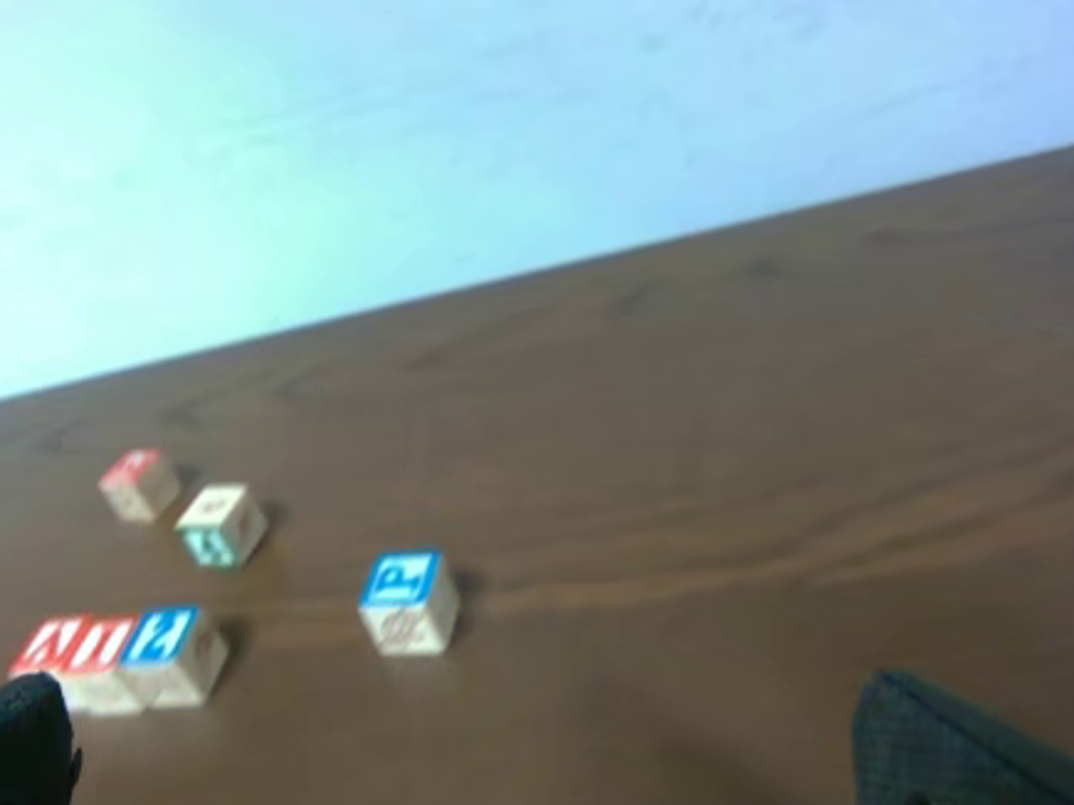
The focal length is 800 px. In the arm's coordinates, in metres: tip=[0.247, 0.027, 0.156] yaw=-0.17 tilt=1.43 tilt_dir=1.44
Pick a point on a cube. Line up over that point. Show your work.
Cube: pixel (174, 658)
Going straight down, the gripper lands: below the picture
Offset right in the picture ~ -0.165 m
Offset up in the picture ~ 0.170 m
Picture right, in the arm's axes = (cos(yaw), sin(yaw)) = (cos(-0.17), sin(-0.17)) = (0.986, -0.169)
Picture up, in the arm's axes = (-sin(yaw), cos(yaw)) = (0.169, 0.986)
Move = offset right * picture right + offset up * picture up = -0.165 * (0.986, -0.169) + 0.170 * (0.169, 0.986) = (-0.134, 0.196) m
New position = tip + move = (0.247, 0.027) + (-0.134, 0.196) = (0.113, 0.223) m
Distance to move = sqrt((-0.134)**2 + 0.196**2) = 0.237 m
Lined up before moving (within 0.02 m)? 0.237 >= 0.02, so no
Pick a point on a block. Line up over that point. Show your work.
Block: pixel (411, 593)
Going straight down, the gripper lands: below the picture
Offset right in the picture ~ -0.061 m
Offset up in the picture ~ 0.175 m
Picture right, in the arm's axes = (cos(yaw), sin(yaw)) = (cos(-0.17), sin(-0.17)) = (0.986, -0.169)
Picture up, in the arm's axes = (-sin(yaw), cos(yaw)) = (0.169, 0.986)
Move = offset right * picture right + offset up * picture up = -0.061 * (0.986, -0.169) + 0.175 * (0.169, 0.986) = (-0.031, 0.183) m
New position = tip + move = (0.247, 0.027) + (-0.031, 0.183) = (0.216, 0.210) m
Distance to move = sqrt((-0.031)**2 + 0.183**2) = 0.186 m
Lined up before moving (within 0.02 m)? 0.186 >= 0.02, so no
